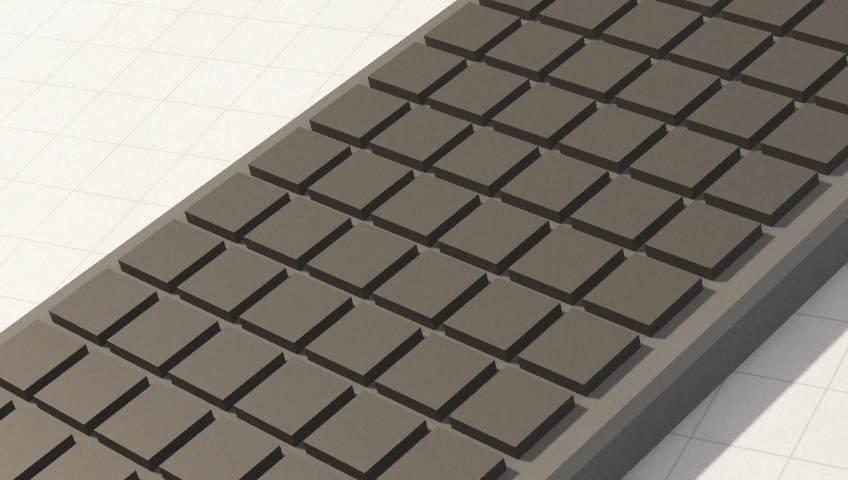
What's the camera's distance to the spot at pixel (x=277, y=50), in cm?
53.1 cm
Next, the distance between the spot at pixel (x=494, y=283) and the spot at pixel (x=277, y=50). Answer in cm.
14.3 cm
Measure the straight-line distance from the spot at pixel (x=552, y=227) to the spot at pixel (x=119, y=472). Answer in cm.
10.1 cm
